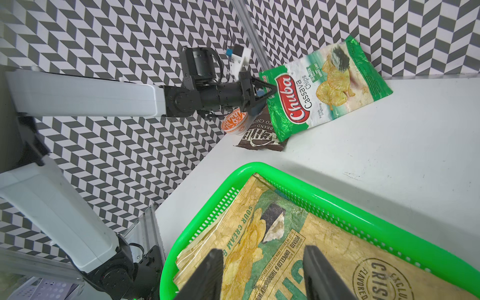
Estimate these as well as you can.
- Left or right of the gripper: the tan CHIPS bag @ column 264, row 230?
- Hmm, right.
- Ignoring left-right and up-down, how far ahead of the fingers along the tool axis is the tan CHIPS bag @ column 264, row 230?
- 11.2 cm in the pointing direction.
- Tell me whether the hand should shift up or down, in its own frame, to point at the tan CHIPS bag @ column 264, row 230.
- It's down.
